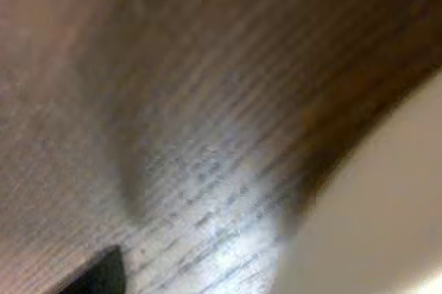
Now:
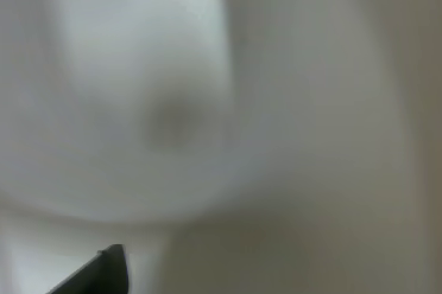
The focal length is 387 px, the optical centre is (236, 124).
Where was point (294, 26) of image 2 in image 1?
out of view
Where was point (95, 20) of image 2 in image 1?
out of view
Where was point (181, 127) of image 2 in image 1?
out of view
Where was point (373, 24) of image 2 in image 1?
out of view
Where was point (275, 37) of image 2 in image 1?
out of view
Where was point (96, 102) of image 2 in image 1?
out of view
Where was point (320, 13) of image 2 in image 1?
out of view
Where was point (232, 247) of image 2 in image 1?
out of view
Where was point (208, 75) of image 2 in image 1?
out of view
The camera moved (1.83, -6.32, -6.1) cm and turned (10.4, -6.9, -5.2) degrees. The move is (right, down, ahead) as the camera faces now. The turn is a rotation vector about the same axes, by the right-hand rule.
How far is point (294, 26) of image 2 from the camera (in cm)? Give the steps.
Match in image 1: out of view, so can't triangulate
Estimated depth ≈ 9.2 cm
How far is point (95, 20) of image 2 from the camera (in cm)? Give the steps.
Match in image 1: out of view, so can't triangulate
Estimated depth ≈ 10.1 cm
